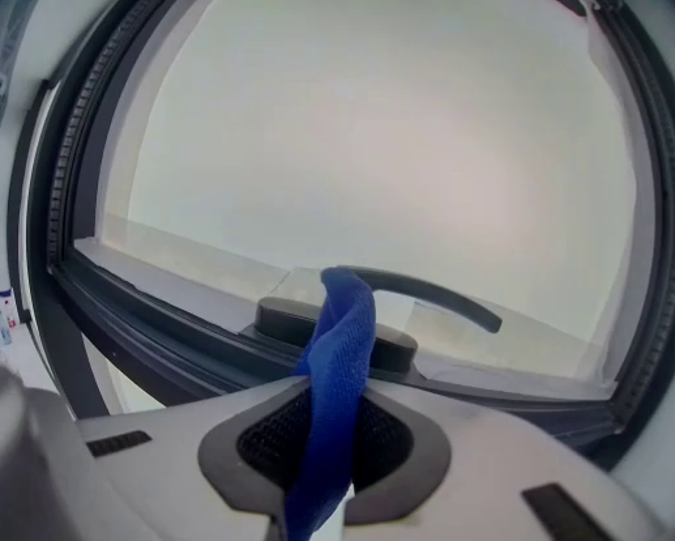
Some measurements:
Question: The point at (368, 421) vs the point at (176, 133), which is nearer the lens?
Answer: The point at (368, 421).

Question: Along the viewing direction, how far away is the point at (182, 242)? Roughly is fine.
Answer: 174 millimetres.

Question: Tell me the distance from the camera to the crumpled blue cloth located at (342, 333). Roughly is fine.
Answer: 92 millimetres.

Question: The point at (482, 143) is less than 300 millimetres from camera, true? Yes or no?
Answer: Yes.

